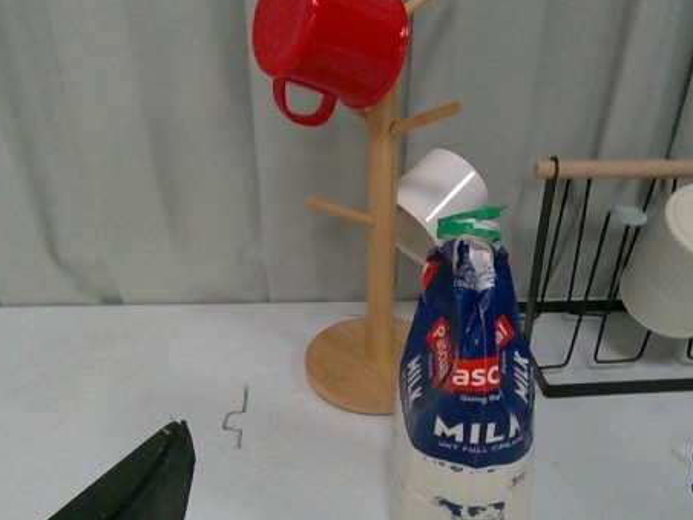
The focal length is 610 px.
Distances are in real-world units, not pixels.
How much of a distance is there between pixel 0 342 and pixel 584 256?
0.544 m

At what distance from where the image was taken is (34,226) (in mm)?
556

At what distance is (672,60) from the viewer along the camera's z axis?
0.501 meters

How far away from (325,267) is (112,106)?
226mm

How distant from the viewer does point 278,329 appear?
0.577 meters

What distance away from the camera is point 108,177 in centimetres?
51.8

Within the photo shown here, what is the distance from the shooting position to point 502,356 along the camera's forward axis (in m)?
0.256

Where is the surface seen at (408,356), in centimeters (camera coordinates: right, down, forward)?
(3.4, 5.3, 33.2)

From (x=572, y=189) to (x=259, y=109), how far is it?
261 millimetres

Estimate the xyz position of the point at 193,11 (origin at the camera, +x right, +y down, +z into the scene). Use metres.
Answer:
(-0.111, -0.182, 0.466)

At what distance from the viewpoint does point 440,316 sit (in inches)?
12.00

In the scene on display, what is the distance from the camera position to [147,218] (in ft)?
1.793

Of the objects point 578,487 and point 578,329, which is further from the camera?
point 578,329

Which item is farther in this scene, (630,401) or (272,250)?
(272,250)

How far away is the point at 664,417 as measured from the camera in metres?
0.462

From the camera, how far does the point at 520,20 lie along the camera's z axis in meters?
0.459

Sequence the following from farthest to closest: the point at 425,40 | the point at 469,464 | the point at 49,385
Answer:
the point at 49,385 → the point at 425,40 → the point at 469,464

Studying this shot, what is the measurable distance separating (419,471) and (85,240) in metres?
0.408

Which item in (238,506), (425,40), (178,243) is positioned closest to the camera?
(238,506)

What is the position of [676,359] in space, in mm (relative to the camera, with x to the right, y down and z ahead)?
(290, 87, 516)

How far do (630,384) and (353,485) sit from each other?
0.820 ft

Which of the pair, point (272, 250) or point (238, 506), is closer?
point (238, 506)

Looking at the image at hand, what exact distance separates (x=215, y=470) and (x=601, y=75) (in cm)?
43.0
